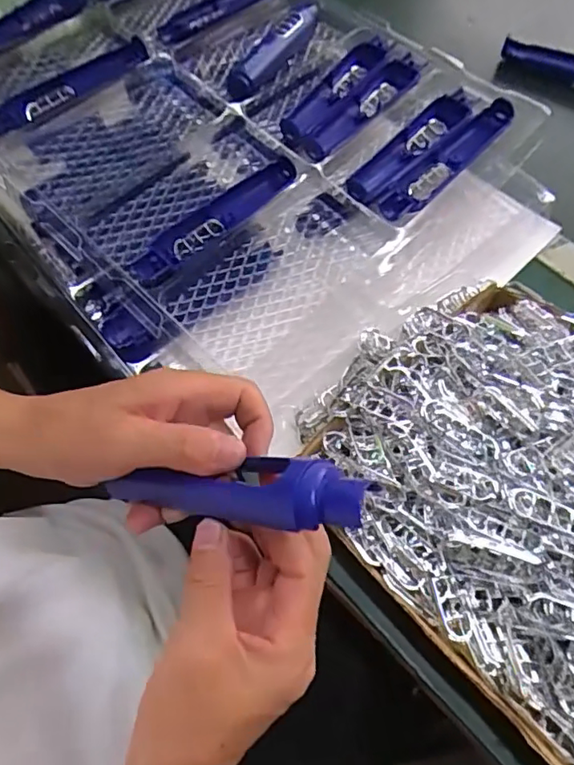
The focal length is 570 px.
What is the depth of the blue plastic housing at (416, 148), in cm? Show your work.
Edge pixels: (354, 200), (466, 98)
Real span ≈ 14.7 cm
Span in pixels = √((466 - 354)² + (200 - 98)²) = 151 px
Distance = focal length · real span / span in pixels = 570 · 14.7 / 151 = 55.5 cm
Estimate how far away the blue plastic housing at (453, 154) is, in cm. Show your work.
Edge pixels: (383, 217), (513, 108)
Real span ≈ 15.9 cm
Span in pixels = √((513 - 383)² + (217 - 108)²) = 170 px
Distance = focal length · real span / span in pixels = 570 · 15.9 / 170 = 53.3 cm
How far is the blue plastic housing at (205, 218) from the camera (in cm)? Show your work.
Edge pixels: (136, 276), (290, 162)
Real span ≈ 17.4 cm
Span in pixels = √((290 - 136)² + (276 - 162)²) = 192 px
Distance = focal length · real span / span in pixels = 570 · 17.4 / 192 = 51.7 cm
